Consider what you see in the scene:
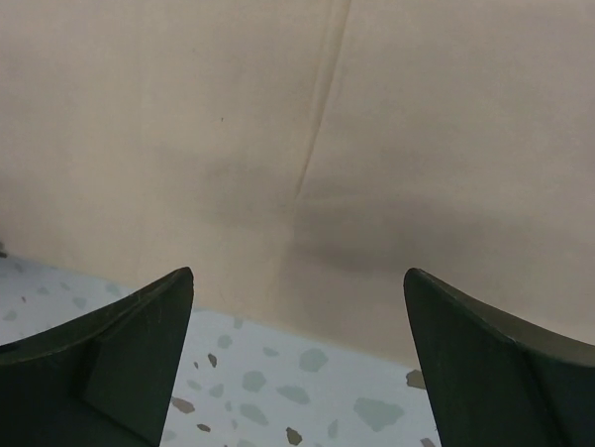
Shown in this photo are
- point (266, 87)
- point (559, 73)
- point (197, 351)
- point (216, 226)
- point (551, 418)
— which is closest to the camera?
point (551, 418)

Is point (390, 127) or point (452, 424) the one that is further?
point (390, 127)

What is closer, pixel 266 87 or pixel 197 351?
pixel 266 87

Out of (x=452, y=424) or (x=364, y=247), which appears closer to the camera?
(x=452, y=424)

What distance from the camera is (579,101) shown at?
15.9cm

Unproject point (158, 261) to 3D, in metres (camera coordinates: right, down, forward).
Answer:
(-0.088, 0.024, 0.248)

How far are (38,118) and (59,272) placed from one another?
107mm

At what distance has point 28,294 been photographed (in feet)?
0.98

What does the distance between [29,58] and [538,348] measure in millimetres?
295

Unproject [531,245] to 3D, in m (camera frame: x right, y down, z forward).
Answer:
(0.109, 0.010, 0.178)

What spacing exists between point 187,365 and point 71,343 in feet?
0.67

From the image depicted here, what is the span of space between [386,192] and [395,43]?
0.07m

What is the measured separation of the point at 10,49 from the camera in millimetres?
241

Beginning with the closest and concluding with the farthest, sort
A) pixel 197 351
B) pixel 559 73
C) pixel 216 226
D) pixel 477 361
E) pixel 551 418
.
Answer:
pixel 551 418, pixel 477 361, pixel 559 73, pixel 216 226, pixel 197 351

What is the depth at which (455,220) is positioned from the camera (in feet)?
0.61

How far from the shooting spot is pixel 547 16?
0.506 ft

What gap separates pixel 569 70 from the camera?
0.16m

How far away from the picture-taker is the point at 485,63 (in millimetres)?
164

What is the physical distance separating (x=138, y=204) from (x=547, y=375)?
23.0 centimetres

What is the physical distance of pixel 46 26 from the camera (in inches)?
8.97

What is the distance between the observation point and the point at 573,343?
0.247 ft

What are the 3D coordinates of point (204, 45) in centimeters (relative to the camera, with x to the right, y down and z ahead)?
(-4.8, -9.2, 20.1)

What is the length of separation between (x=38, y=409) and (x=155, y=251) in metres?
0.19
